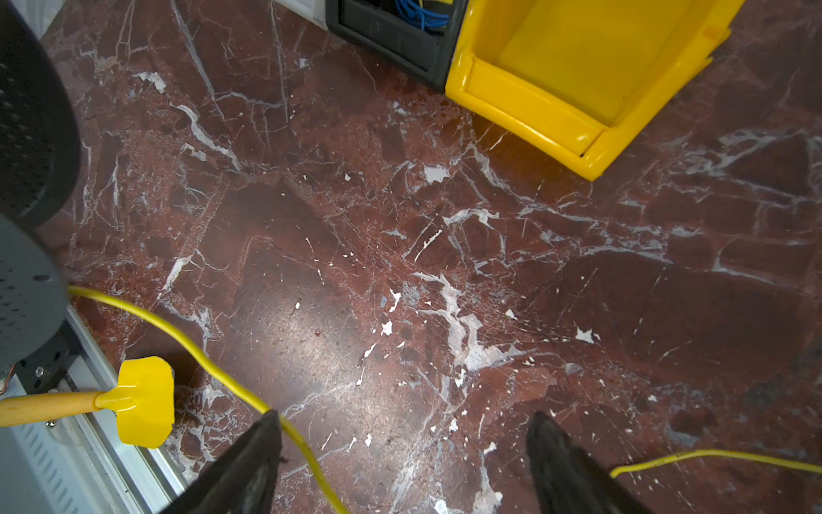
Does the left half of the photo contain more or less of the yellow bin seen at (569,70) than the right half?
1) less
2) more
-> 1
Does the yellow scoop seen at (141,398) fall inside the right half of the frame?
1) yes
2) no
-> 2
